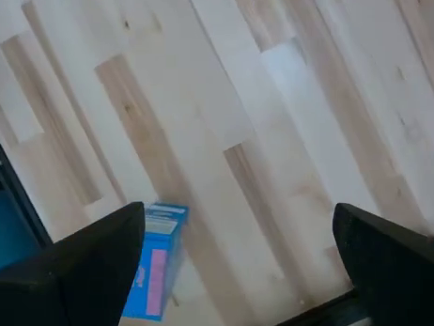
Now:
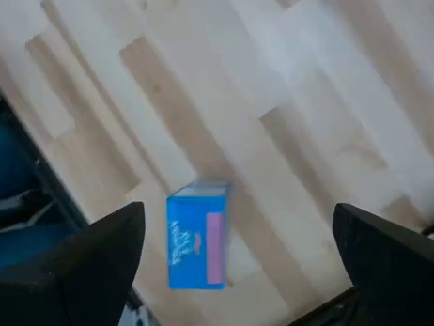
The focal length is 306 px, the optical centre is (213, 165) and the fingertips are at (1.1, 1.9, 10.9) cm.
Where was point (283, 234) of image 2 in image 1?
[232, 263]
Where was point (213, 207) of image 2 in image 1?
[160, 242]
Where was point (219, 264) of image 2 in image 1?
[159, 297]
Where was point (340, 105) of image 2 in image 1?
[300, 150]
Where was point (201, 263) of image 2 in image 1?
[143, 294]
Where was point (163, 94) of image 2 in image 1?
[134, 113]
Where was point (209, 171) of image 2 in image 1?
[169, 194]
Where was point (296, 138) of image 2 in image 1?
[255, 174]
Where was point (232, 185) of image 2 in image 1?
[189, 210]
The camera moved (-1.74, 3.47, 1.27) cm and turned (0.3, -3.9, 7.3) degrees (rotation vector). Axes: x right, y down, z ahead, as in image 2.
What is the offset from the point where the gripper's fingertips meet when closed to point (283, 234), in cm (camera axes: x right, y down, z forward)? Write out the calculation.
Match in image 1: (232, 263)
Lens distortion: small
With the camera's turn undone = (232, 263) rotated by (-0.3, 3.9, -7.3) degrees = (266, 261)
Parallax in y = 261 − 234 = 27 px
Pixels from centre = 261 − 165 = 96 px
Depth = (focal length × move down − pixels from centre × move ahead) ÷ parallax = (306 × 3.47 − 96 × 1.27) ÷ 27 = (1061.82 − 121.92) ÷ 27 = 939.9 ÷ 27 = 34.8 cm
Right of the camera = (x − centre x) × depth ÷ focal length = (283 − 213) × 34.8 ÷ 306 = 8.0 cm
Down from the camera = (y − centre y) × depth ÷ focal length = (234 − 165) × 34.8 ÷ 306 = 7.8 cm
From the fingertips = (right, down, depth) − fingertips = (8.0, 7.8, 34.8) − (1.1, 1.9, 10.9) = (6.9, 5.9, 23.9) cm
Would the fingertips close on that exact spot? no
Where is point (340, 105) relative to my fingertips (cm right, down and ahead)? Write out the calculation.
Match in image 1: (300, 150)
Lens distortion: small
With the camera's turn undone = (300, 150) rotated by (-0.3, 3.9, -7.3) degrees = (320, 139)
Parallax in y = 139 − 105 = 34 px
Pixels from centre = 139 − 165 = -26 px
Depth = (focal length × move down − pixels from centre × move ahead) ÷ parallax = (306 × 3.47 − (-26) × 1.27) ÷ 34 = (1061.82 − (-33.02)) ÷ 34 = 1094.84 ÷ 34 = 32.2 cm
Right of the camera = (x − centre x) × depth ÷ focal length = (340 − 213) × 32.2 ÷ 306 = 13.4 cm
Down from the camera = (y − centre y) × depth ÷ focal length = (105 − 165) × 32.2 ÷ 306 = -6.3 cm
From the fingertips = (right, down, depth) − fingertips = (13.4, -6.3, 32.2) − (1.1, 1.9, 10.9) = (12.3, -8.2, 21.3) cm
Would the fingertips close on that exact spot? no
